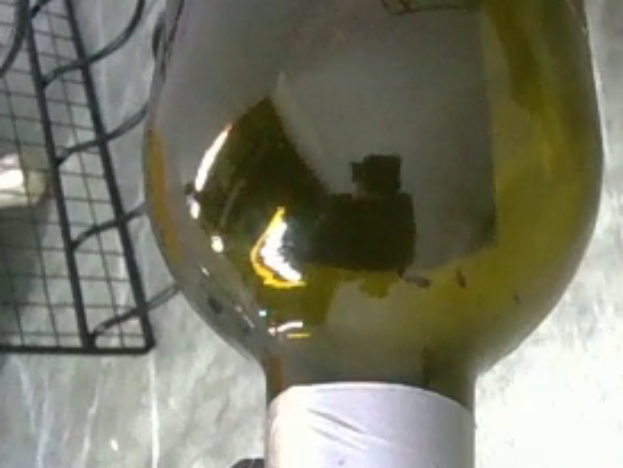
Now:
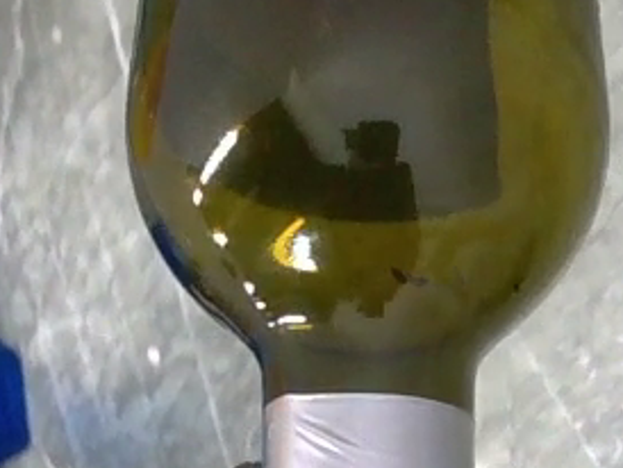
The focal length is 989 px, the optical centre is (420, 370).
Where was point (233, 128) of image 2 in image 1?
moved
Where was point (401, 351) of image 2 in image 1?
moved
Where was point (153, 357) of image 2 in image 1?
out of view
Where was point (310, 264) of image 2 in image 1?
moved
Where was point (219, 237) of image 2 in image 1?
moved
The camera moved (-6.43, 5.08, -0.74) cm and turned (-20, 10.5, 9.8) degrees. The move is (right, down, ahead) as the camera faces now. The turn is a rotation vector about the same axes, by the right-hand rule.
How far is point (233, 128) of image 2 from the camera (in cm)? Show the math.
Match in image 1: it moved, so can't triangulate
Depth by eye ≈ 12.4 cm
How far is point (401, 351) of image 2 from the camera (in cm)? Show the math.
Match in image 1: it moved, so can't triangulate
Depth by eye ≈ 12.7 cm
